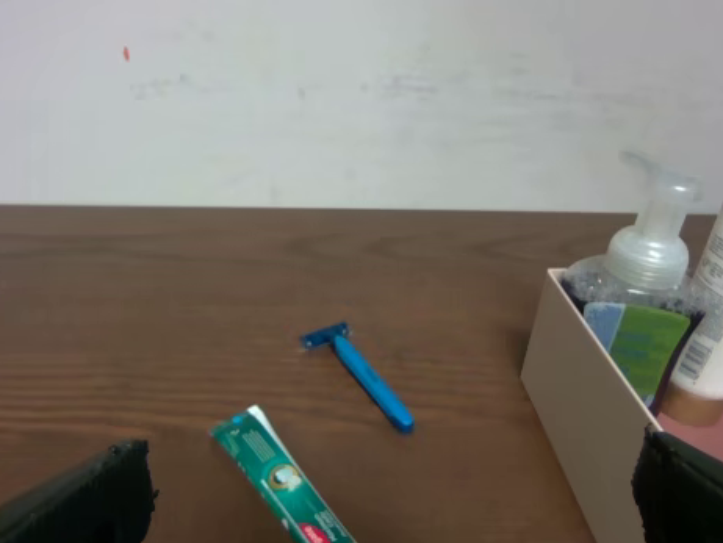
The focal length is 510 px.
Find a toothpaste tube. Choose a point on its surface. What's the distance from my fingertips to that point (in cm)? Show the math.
Where the fingertips would meet: at (377, 462), depth ≈ 9.5 cm
Toothpaste tube: at (246, 437), depth ≈ 29.8 cm
Ahead = object depth − fingertip depth = 29.8 − 9.5 = 20.3 cm
Right of the fingertips ≈ -7.9 cm
Down from the fingertips ≈ 5.7 cm
Distance = √(ahead² + right² + down²) = √(20.3² + (-7.9)² + 5.7²) = 22.5 cm
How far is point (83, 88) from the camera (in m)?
0.526
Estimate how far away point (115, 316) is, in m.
0.414
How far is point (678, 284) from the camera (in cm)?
28.1
